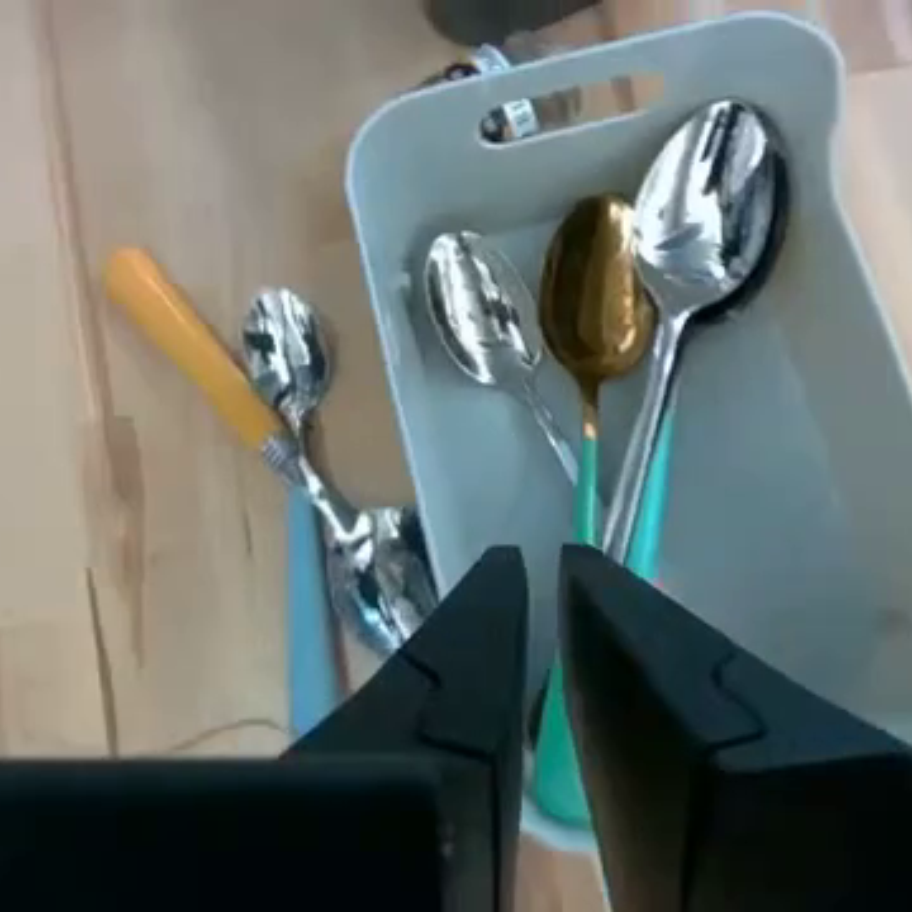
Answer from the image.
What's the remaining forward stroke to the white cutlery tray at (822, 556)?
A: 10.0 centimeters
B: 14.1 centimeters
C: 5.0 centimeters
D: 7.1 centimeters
B
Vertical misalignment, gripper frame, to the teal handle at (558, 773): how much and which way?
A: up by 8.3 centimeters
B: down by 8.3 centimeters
B
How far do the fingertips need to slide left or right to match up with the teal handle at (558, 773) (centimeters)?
Right by 0.8 centimeters.
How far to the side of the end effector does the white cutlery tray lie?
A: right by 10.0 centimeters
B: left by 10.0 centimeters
A
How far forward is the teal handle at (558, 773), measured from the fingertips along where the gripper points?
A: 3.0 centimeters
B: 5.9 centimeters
B
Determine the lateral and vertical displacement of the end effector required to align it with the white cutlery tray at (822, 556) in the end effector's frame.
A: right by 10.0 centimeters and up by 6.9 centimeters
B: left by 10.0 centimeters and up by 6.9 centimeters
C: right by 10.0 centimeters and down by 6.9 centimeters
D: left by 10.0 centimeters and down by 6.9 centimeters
C
